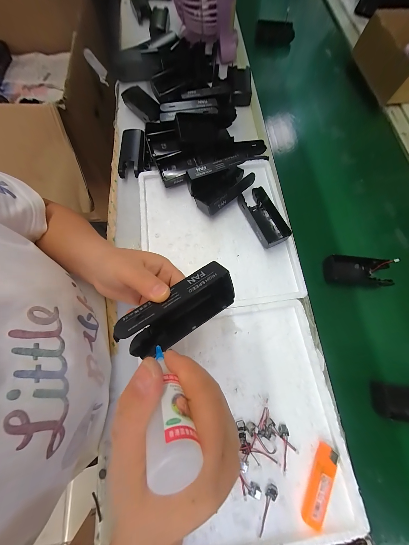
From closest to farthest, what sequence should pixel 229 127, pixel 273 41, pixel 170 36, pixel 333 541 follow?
pixel 333 541 → pixel 229 127 → pixel 170 36 → pixel 273 41

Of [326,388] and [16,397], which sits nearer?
[16,397]

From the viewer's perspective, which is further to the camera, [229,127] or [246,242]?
[229,127]

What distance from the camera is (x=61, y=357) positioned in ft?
0.606

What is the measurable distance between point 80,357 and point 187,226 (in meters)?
0.240

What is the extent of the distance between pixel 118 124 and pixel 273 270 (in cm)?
46.1

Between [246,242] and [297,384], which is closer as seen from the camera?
[297,384]

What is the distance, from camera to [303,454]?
0.239 m

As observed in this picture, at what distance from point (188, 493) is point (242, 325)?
0.214 m

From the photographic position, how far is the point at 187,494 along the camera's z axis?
0.086 metres

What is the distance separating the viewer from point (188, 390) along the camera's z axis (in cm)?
10.7

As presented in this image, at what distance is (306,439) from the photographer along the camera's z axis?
245 mm

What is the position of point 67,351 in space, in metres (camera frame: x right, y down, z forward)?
(-0.137, 0.079, 0.190)

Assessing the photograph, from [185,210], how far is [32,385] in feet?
0.977

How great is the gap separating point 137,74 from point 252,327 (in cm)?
60.3

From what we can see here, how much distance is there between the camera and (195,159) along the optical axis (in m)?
0.355

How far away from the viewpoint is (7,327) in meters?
0.164

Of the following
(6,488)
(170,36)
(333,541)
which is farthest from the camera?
(170,36)

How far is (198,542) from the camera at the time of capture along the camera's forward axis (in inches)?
8.51

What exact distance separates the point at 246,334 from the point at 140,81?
2.009 feet

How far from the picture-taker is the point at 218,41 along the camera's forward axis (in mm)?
520

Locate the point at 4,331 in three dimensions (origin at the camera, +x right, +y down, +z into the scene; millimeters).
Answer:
(-171, 51, 162)

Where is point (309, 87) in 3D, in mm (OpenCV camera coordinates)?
(641, -1137, 1163)
